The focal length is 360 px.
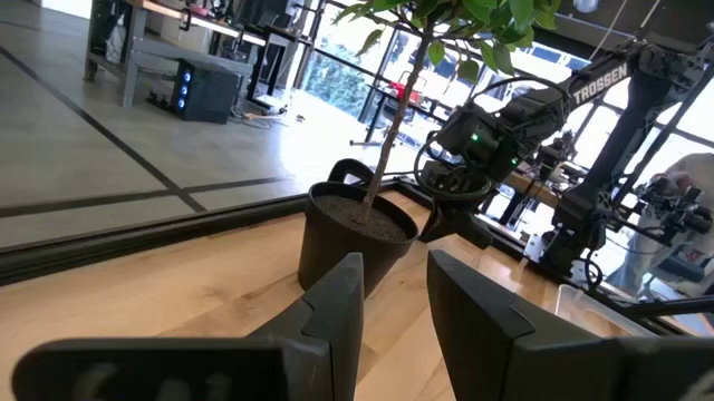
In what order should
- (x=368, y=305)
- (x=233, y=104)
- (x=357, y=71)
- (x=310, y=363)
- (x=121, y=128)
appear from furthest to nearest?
(x=357, y=71) → (x=233, y=104) → (x=121, y=128) → (x=368, y=305) → (x=310, y=363)

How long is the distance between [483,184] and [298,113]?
15.550 feet

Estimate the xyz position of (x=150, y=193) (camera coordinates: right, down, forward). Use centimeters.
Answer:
(-115.4, -6.2, 196.7)

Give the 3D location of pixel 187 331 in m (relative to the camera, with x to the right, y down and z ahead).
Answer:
(-0.136, 0.100, 0.282)

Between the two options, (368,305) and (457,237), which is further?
(457,237)

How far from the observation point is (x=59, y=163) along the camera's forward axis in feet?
6.212

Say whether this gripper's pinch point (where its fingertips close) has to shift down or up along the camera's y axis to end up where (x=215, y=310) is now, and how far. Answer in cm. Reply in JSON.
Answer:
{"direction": "down", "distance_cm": 7.3}

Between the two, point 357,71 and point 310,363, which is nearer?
point 310,363

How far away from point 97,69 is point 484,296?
14.238 ft

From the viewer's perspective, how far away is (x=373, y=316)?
0.387 meters

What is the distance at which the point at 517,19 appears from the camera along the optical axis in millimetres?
265

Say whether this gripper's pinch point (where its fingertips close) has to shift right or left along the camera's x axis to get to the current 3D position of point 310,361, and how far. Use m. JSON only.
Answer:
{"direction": "left", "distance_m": 0.016}

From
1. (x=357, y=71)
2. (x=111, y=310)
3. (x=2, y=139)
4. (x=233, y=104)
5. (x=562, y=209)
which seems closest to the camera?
(x=111, y=310)

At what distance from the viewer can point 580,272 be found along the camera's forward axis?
2.297 ft

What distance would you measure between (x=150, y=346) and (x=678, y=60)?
2.380ft

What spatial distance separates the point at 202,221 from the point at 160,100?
354.3cm

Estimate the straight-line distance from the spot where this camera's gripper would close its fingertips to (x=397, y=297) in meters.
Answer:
0.341

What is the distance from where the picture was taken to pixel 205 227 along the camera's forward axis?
0.403 m

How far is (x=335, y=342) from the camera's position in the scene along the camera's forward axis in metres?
0.059

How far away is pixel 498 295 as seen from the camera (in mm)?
75

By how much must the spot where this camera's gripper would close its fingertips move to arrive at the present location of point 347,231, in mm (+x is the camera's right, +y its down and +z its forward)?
(-22, 5, 215)

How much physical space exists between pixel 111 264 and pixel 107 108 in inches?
123.43

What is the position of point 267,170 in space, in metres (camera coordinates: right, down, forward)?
(-0.753, -0.271, 2.913)

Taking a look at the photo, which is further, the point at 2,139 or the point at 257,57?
the point at 257,57

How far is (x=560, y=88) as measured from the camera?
522mm

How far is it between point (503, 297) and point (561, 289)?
68.8cm

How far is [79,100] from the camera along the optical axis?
8.938 ft
